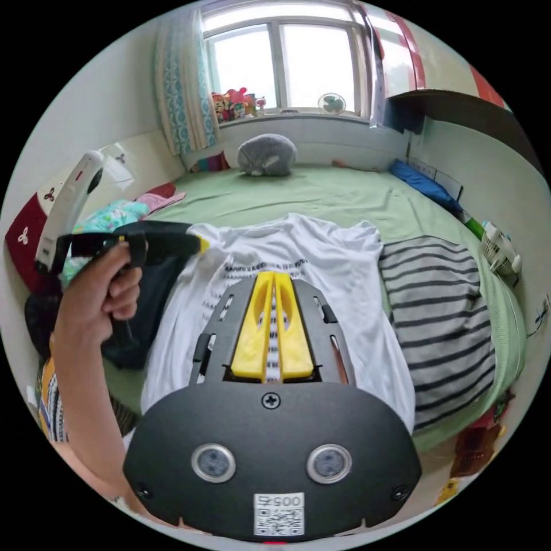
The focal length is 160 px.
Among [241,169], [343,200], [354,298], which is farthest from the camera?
[241,169]

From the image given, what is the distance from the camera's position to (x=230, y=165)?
129.1 cm

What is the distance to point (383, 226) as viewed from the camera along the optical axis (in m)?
0.462

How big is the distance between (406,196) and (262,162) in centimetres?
95.0

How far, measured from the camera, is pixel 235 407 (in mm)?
41

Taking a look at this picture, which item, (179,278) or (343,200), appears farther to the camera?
(343,200)

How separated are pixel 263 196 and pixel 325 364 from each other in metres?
0.792

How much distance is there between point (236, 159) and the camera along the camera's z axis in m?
1.250

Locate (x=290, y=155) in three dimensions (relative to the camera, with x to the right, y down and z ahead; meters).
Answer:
(0.080, -0.823, 0.887)

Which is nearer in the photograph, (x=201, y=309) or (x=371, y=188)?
(x=201, y=309)

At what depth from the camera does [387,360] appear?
19.5cm

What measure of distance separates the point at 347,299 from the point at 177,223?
49.3cm

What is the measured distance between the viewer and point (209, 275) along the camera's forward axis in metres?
0.368

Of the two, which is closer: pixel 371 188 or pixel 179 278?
pixel 179 278

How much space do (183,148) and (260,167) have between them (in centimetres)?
89.1

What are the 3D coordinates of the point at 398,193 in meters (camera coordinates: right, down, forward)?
(0.703, -0.493, 0.698)

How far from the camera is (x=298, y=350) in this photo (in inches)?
2.62

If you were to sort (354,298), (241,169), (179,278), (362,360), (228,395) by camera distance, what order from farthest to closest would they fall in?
(241,169)
(179,278)
(354,298)
(362,360)
(228,395)

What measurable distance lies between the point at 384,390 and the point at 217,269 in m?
0.415

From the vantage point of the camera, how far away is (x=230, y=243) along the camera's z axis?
440 mm

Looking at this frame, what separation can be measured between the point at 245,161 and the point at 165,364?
48.45 inches

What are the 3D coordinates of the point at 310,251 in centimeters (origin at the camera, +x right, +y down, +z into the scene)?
(7.9, -6.6, 38.7)

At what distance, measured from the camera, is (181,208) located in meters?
0.761
